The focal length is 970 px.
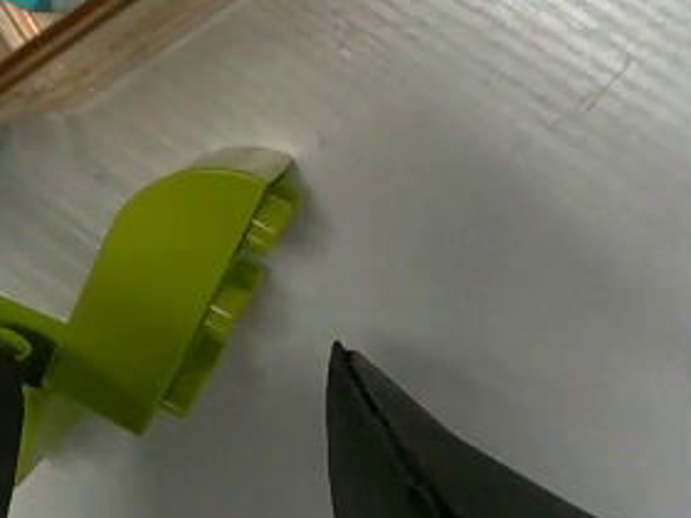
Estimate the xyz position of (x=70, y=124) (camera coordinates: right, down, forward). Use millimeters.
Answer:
(-52, -25, 177)

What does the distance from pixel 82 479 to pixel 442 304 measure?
81mm

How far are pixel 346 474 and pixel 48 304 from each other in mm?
82

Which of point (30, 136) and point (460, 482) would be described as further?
point (30, 136)

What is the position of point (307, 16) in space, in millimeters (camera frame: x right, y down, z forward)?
(-7, -42, 170)

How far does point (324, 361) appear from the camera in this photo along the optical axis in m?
0.183

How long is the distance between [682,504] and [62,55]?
0.136 m

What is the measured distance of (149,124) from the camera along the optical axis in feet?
0.576

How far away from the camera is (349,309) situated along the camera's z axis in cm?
18.0

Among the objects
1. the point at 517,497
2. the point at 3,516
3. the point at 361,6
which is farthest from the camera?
the point at 361,6

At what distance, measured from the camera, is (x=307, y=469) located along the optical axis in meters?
0.187

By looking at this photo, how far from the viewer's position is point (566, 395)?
0.180m

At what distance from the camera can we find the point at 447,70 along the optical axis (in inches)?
6.69

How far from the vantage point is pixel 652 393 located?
179 mm

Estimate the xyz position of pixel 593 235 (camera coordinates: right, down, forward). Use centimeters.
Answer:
(4.2, -0.4, 17.4)

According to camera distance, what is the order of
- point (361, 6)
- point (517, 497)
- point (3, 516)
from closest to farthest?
point (517, 497), point (3, 516), point (361, 6)

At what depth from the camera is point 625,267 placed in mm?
175

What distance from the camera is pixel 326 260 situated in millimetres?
178

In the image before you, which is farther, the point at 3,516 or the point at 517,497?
the point at 3,516

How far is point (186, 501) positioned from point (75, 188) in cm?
6.6

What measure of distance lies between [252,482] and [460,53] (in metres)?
0.090

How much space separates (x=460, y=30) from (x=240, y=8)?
0.125ft

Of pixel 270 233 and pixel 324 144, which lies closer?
pixel 270 233
